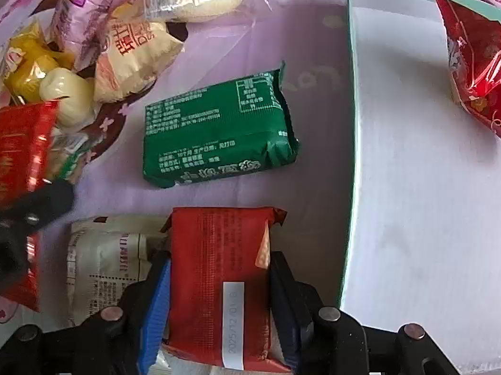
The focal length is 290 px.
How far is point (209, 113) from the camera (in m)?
0.135
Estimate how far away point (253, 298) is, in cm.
10.3
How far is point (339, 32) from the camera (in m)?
0.158
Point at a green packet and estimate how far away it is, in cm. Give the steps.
Pixel: (230, 127)
Edges: (143, 146), (289, 115)
Span in the image = sqrt((289 - 143)^2 + (146 - 115)^2) = 149 px
Physical span ≈ 7.1 cm
Depth = focal length * physical span / span in the image = 290 * 7.1 / 149 = 13.8 cm
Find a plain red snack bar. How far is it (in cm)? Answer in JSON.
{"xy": [220, 247], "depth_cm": 11.1}
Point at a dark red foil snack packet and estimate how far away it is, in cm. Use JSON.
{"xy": [19, 138], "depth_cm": 13.5}
